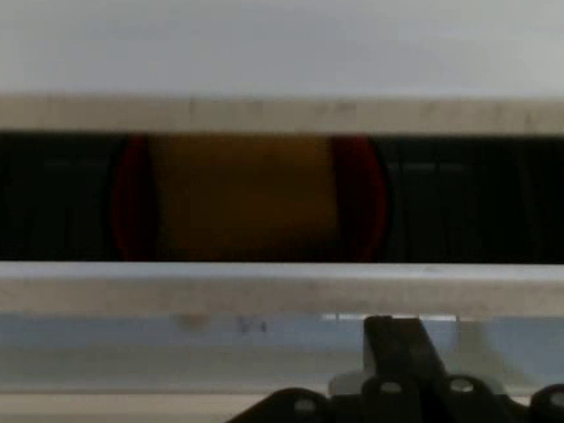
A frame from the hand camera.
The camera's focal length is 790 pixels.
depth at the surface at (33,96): 197 mm
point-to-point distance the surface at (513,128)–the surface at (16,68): 129 mm
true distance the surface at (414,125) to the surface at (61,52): 93 mm
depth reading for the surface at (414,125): 208 mm
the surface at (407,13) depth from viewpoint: 211 mm
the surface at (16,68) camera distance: 200 mm
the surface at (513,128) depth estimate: 209 mm
